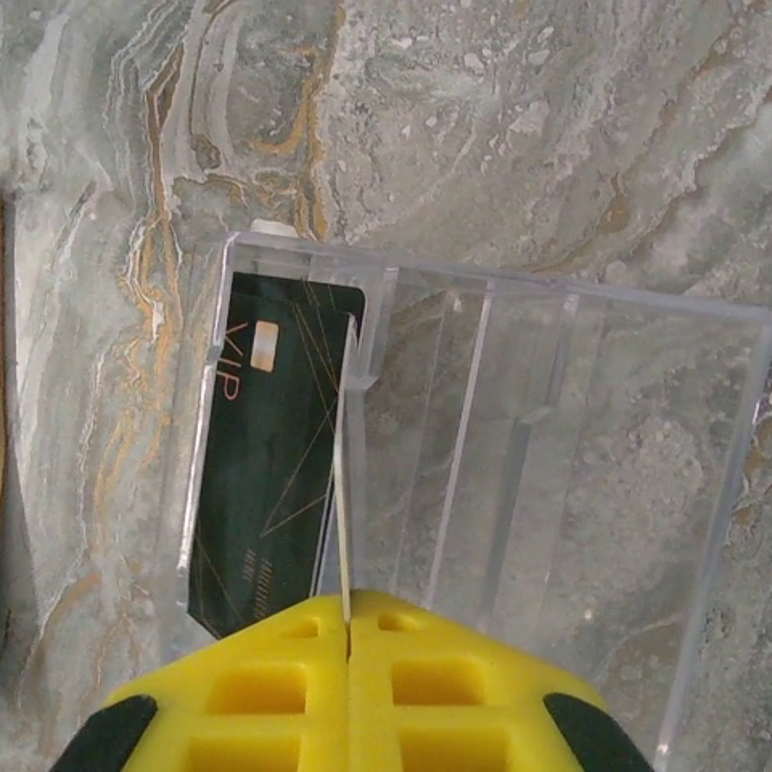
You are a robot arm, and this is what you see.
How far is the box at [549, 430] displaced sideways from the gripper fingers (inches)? 2.2 inches to the right.
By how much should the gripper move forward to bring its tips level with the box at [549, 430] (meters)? 0.083 meters ahead.
